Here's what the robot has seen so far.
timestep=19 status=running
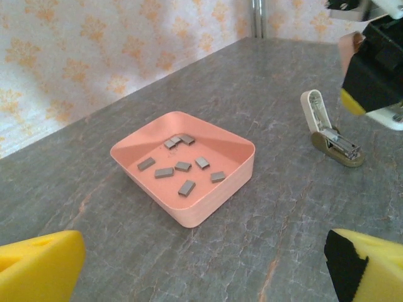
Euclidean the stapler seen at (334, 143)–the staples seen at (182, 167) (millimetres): 203
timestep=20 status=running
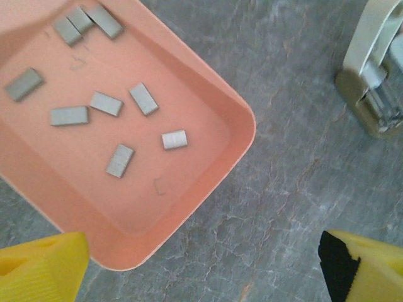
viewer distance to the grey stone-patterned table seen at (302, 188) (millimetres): 198
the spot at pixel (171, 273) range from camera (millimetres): 187
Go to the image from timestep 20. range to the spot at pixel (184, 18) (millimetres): 199
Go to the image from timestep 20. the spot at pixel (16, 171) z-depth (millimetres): 149
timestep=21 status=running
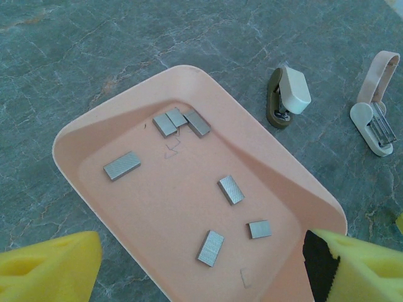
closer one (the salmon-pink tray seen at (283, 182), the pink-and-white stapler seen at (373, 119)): salmon-pink tray
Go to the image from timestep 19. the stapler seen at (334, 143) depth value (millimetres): 314
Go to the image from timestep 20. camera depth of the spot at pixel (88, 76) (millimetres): 189
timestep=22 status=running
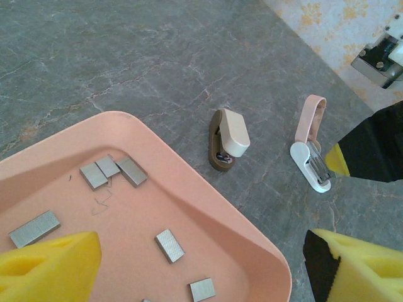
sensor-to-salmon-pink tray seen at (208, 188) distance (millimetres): 181
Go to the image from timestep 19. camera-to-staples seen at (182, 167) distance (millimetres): 353
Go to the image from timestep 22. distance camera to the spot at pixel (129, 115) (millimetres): 187
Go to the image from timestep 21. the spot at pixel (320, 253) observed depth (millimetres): 80
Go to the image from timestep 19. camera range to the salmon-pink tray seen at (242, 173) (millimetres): 292
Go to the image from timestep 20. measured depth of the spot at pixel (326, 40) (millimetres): 206
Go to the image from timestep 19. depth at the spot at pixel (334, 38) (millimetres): 649
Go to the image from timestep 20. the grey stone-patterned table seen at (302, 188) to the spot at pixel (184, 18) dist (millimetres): 167
